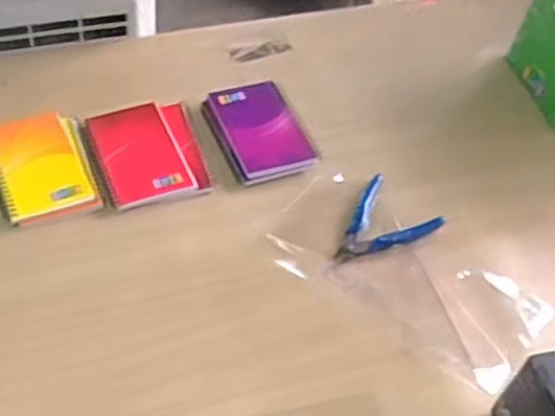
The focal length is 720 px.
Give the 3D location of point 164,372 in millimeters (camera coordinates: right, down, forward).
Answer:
(-95, 139, 604)

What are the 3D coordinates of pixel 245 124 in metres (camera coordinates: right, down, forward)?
(-0.036, -0.093, 0.801)

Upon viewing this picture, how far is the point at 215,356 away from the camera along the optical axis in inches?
24.52

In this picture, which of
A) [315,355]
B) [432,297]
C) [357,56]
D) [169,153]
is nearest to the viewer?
[315,355]

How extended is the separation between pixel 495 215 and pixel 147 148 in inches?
14.80

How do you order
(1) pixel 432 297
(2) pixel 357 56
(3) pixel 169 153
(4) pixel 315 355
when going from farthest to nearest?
(2) pixel 357 56, (3) pixel 169 153, (1) pixel 432 297, (4) pixel 315 355

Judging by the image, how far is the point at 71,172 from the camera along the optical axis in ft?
2.386

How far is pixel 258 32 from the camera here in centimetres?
96.0

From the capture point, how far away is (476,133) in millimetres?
846

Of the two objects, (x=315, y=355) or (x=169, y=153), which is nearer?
(x=315, y=355)

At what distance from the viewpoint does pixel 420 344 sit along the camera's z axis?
2.129ft

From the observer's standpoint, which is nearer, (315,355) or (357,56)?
(315,355)

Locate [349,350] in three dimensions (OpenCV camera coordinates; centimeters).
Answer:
(6.3, 12.5, 63.0)

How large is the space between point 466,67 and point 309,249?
1.243 feet

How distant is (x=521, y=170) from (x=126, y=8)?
0.504 m

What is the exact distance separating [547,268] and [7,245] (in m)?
0.533

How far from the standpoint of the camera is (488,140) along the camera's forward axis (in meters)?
0.841

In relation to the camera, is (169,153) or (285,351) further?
(169,153)

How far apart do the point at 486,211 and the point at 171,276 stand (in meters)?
0.343

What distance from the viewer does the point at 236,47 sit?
938 millimetres

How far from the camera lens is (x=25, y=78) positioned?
83.5cm

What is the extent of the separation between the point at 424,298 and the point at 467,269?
0.057 m

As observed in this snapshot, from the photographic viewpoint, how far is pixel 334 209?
0.746 meters
